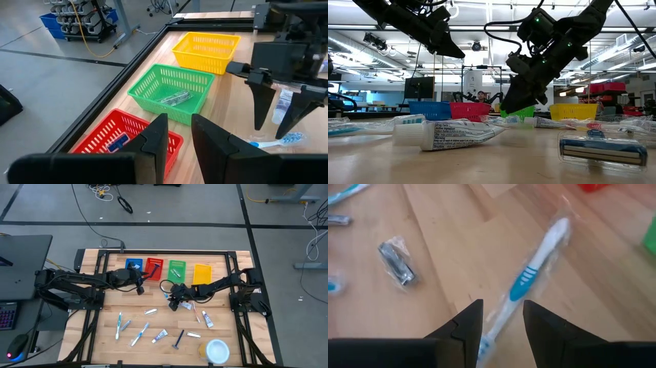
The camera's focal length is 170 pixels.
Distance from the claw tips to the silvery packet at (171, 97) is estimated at 10.4 in.
